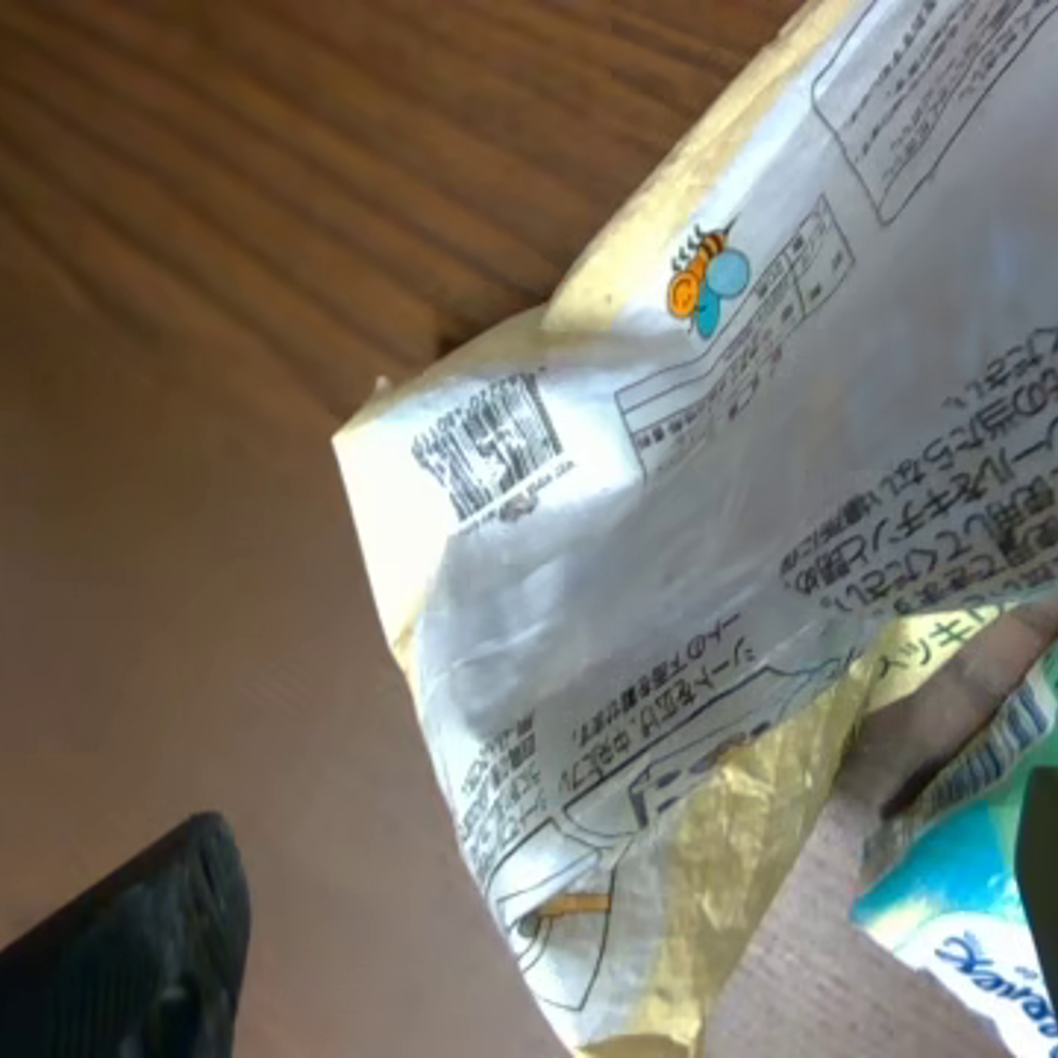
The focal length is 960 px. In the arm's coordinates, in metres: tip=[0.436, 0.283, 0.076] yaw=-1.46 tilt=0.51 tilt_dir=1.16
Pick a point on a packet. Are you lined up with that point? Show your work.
Packet: pixel (1053, 312)
Where the gripper would land: (622, 850)
Gap right in the image ≈ 0.036 m
Gap up in the image ≈ 0.054 m
Image right, in the arm's axes = (cos(yaw), sin(yaw)) = (cos(-1.46), sin(-1.46)) = (0.111, -0.994)
Image up, in the arm's axes = (-sin(yaw), cos(yaw)) = (0.994, 0.111)
Move = gap right × image right + gap up × image up = 0.036 × (0.111, -0.994) + 0.054 × (0.994, 0.111) = (0.058, -0.030) m
Target = tip + move = (0.436, 0.283) + (0.058, -0.030) = (0.494, 0.253) m
Distance to move = √(0.058² + (-0.030)²) = 0.065 m
Lined up (within 0.02 m)? 0.065 ≥ 0.02, so no
